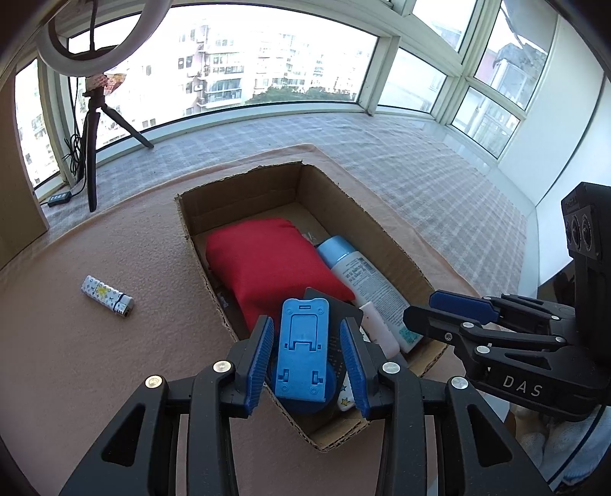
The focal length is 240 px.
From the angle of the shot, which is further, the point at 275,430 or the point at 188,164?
the point at 188,164

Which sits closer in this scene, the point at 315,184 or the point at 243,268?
the point at 243,268

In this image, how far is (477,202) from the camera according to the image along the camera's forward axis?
0.524 metres

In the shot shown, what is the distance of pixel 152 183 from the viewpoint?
1.053 feet

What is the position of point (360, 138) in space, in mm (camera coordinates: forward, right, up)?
(568, 153, 332)

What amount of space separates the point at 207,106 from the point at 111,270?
464 mm

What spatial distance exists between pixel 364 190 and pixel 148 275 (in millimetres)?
364

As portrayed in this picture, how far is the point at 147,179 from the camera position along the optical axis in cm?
32.6

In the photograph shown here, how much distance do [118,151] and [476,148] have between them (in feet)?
5.557

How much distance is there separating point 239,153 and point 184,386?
0.431m

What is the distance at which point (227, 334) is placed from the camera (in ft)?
0.702

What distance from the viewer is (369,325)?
208mm

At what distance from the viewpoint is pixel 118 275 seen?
219 millimetres

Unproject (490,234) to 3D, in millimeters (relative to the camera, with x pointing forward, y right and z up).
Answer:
(437, 453, 63)

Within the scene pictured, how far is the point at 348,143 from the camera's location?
527 mm

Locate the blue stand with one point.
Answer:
[304, 351]

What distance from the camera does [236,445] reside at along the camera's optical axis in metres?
0.151
